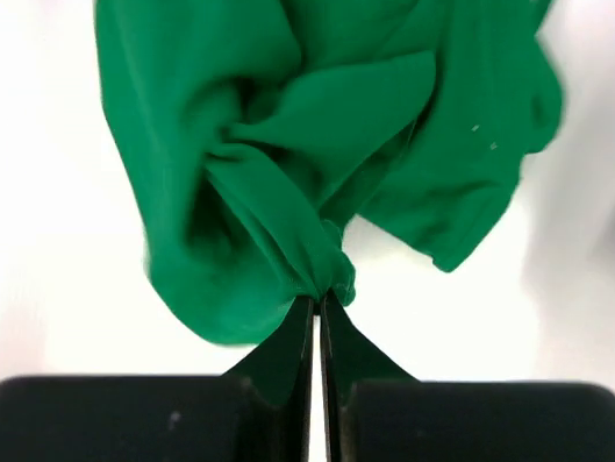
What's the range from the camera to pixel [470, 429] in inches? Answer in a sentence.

The estimated depth of pixel [470, 429] from the camera is 1.2 inches.

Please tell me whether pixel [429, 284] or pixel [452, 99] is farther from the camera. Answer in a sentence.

Comparing how far pixel [429, 284] and pixel [452, 99] are from the camera, the farther is pixel [429, 284].

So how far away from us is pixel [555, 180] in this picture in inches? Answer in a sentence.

Looking through the camera, pixel [555, 180] is about 10.8 inches away.

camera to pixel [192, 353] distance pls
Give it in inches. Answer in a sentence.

The range from the camera to pixel [192, 353] is 13.4 inches.

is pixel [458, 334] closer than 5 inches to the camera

no

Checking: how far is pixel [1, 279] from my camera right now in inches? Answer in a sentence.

The z-distance from the camera to pixel [1, 279] is 14.2 inches.

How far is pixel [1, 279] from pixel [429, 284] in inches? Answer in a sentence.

Measured point to point, pixel [1, 279] and pixel [429, 284] are 12.8 inches apart.

